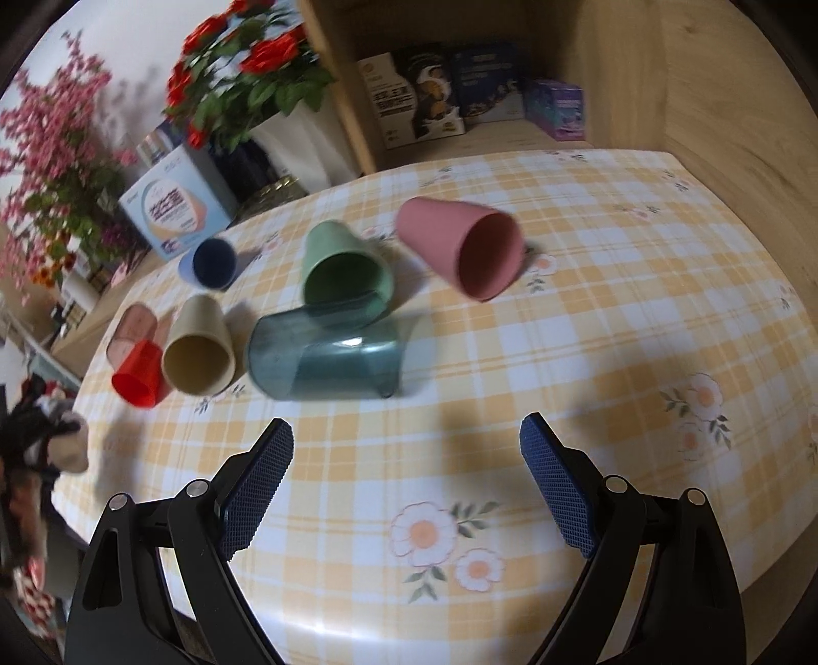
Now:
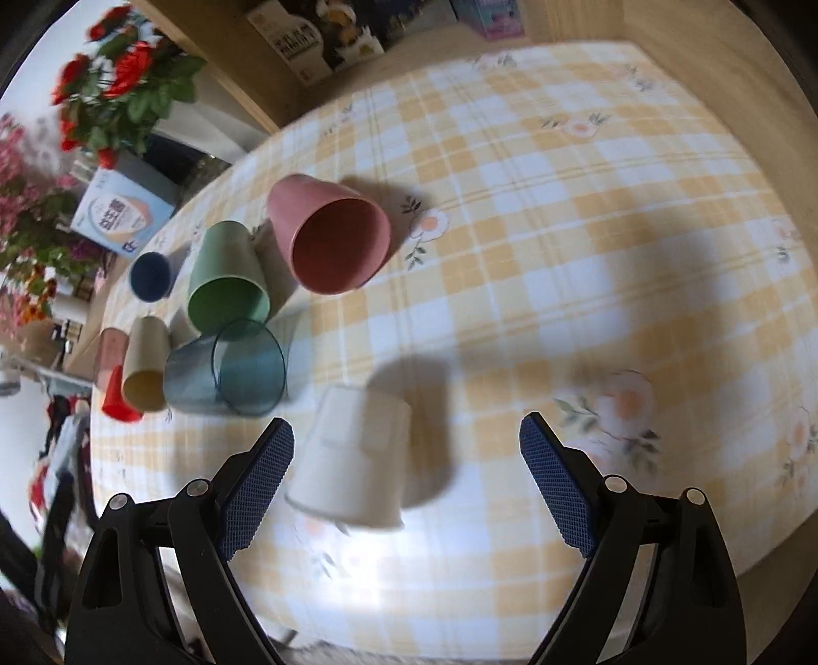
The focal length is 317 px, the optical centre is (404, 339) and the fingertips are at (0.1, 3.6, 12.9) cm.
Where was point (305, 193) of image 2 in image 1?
[454, 208]
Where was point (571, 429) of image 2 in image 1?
[673, 413]
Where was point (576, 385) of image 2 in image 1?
[671, 382]
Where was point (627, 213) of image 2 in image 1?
[682, 273]
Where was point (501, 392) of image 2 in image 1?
[620, 385]
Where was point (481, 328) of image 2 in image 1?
[598, 339]
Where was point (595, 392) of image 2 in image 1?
[683, 387]
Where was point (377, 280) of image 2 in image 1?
[502, 298]
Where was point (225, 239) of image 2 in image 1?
[348, 233]
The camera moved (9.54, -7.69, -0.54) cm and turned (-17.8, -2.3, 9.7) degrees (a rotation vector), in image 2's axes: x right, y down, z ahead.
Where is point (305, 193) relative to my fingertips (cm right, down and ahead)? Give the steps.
Same point in image 1: (454, 208)
Lens distortion: too large to triangulate
Estimated depth ~ 18.3 cm
Right of the camera ~ -6.4 cm
Down from the camera ~ -9.5 cm
Offset = (right, down, depth) - fingertips = (-6.4, -9.5, 18.3) - (0.1, 3.6, 12.9) = (-6.5, -13.1, 5.4) cm
Between the fingers? no
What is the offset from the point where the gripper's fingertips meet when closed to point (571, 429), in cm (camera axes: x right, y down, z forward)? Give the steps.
Same point in image 1: (673, 413)
Lens distortion: noticeable, but triangulation still works here
Without the rotation = (673, 413) rotated by (17.8, 2.3, -9.7) degrees = (696, 266)
Parallax in y = 266 - 429 = -163 px
Pixels from centre = 266 - 339 = -73 px
Depth = (focal length * move down - pixels from centre * move ahead) / parallax = (317 * (-7.69) - (-73) * (-0.54)) / (-163) = (-2437.73 - 39.42) / (-163) = -2477.15 / (-163) = 15.2 cm
Right of the camera ~ 9.2 cm
Down from the camera ~ 4.9 cm
Offset = (right, down, depth) - fingertips = (9.2, 4.9, 15.2) - (0.1, 3.6, 12.9) = (9.1, 1.3, 2.3) cm
Between the fingers? no
